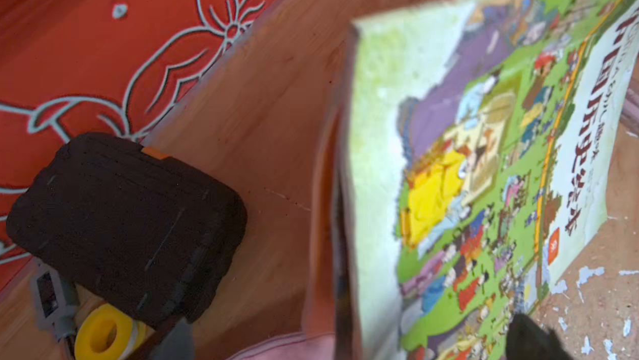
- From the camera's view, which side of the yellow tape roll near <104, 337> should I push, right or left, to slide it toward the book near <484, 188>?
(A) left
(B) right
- A
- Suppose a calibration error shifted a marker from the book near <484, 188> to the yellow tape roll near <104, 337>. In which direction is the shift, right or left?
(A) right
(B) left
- B
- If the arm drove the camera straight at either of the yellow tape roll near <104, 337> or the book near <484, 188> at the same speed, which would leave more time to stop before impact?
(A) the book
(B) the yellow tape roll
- B
